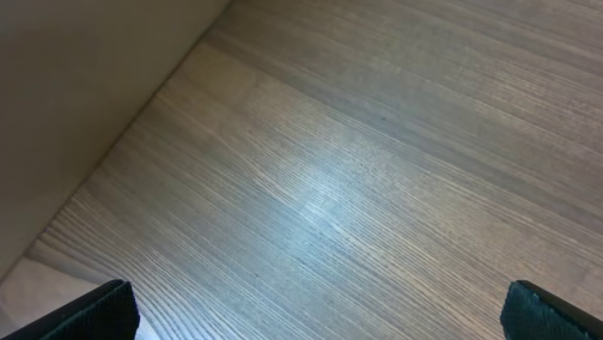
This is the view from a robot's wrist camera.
range the surface at (42,122) to the surface at (202,48): 19.0 cm
the surface at (202,48) depth from viewpoint: 48.0 cm
point-to-point distance the surface at (582,293)–the surface at (206,240): 34.1 cm
